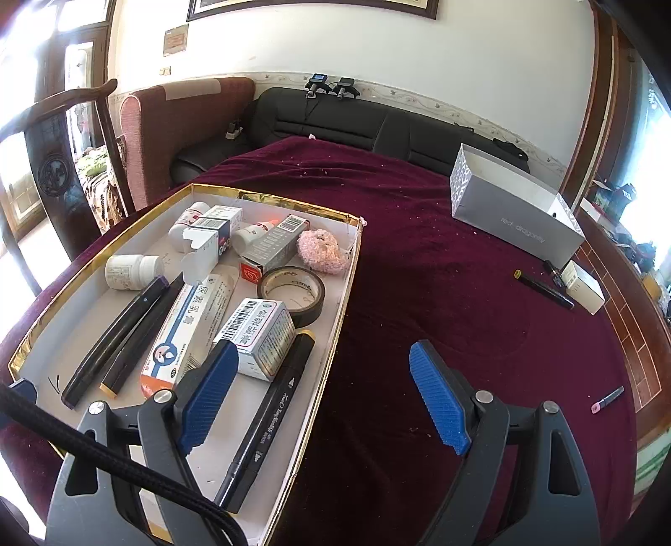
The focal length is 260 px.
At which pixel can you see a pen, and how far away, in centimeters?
(543,290), 29.6 centimeters

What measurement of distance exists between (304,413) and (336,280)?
13.2 centimetres

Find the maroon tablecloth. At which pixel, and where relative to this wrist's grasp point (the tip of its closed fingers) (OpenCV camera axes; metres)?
(420, 269), offset (0.115, -0.045, 0.162)

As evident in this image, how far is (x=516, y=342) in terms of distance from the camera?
226mm

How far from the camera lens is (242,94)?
1.33 meters

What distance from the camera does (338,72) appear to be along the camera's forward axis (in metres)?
1.26

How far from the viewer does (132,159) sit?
924 mm

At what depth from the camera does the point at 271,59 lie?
50.48 inches

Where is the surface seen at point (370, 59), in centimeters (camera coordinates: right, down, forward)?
(29.6, -133.1, 115.6)

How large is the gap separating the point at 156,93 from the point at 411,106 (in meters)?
1.42

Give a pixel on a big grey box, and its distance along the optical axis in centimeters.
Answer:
(516,219), 35.1 centimeters

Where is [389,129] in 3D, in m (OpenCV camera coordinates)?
(0.369, -0.804, 1.221)

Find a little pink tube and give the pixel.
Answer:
(607, 399)

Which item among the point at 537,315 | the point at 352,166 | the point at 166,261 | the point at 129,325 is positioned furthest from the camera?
the point at 352,166

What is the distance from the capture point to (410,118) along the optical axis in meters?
1.20

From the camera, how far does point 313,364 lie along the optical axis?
185 mm

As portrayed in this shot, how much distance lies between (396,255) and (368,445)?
219 millimetres

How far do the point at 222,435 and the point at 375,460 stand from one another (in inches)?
4.00

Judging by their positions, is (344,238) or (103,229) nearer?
(344,238)

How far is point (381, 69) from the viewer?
3.863 feet

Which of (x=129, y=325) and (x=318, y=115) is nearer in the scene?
(x=129, y=325)
